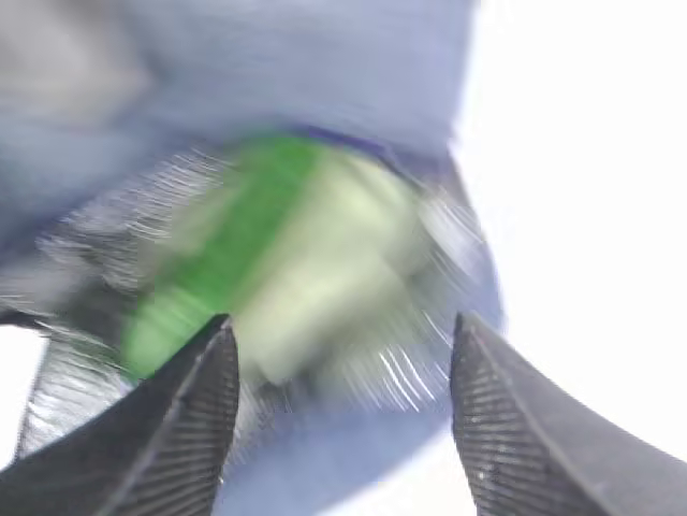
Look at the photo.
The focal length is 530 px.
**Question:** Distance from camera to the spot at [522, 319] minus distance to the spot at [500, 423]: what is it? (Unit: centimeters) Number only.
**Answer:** 20.6

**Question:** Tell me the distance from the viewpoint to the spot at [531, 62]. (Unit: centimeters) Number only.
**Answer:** 33.0

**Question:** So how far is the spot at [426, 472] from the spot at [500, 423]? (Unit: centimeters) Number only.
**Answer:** 21.6

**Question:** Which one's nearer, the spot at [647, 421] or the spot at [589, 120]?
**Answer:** spot at [647, 421]

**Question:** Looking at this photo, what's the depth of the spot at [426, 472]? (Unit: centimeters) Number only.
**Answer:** 27.9

